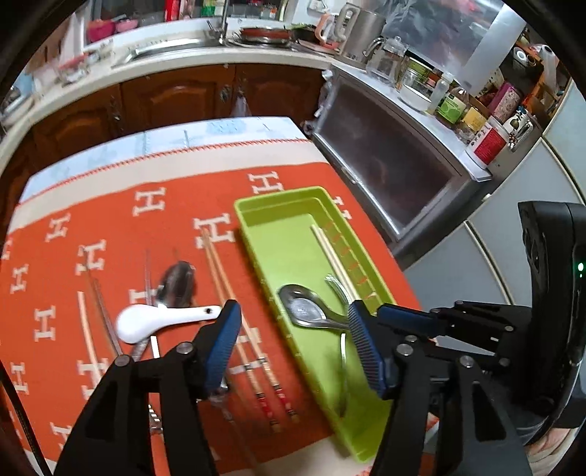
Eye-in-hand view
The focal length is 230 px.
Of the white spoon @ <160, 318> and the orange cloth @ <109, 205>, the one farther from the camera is the orange cloth.
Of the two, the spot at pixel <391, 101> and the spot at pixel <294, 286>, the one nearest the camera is the spot at pixel <294, 286>.
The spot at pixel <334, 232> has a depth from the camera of 28 centimetres.
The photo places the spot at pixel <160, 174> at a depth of 29 centimetres.
